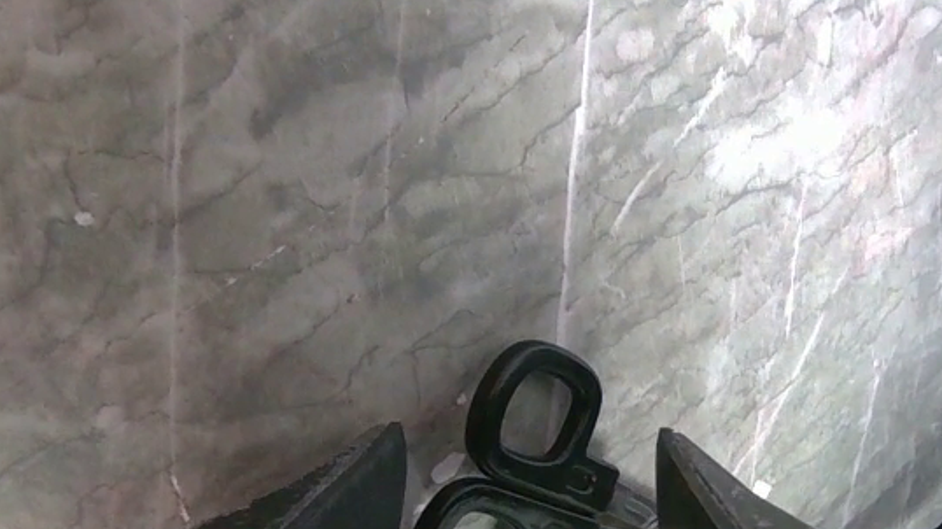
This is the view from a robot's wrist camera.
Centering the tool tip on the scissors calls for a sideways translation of 0.2 inches to the right.
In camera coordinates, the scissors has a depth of 6.4 inches.
